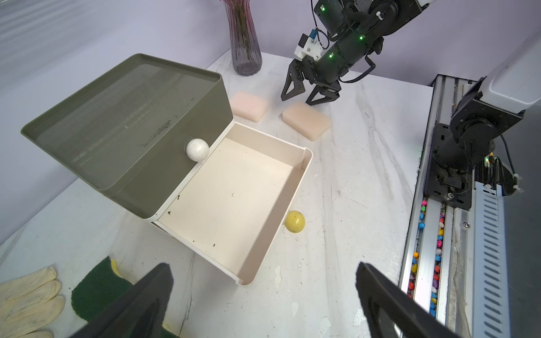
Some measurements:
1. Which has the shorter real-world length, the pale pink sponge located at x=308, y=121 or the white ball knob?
white ball knob
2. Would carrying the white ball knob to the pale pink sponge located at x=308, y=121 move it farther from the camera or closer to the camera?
farther
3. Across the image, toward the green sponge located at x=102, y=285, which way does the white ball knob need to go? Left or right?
left
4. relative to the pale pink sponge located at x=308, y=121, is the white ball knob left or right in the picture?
left
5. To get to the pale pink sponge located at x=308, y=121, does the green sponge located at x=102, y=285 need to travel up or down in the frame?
up
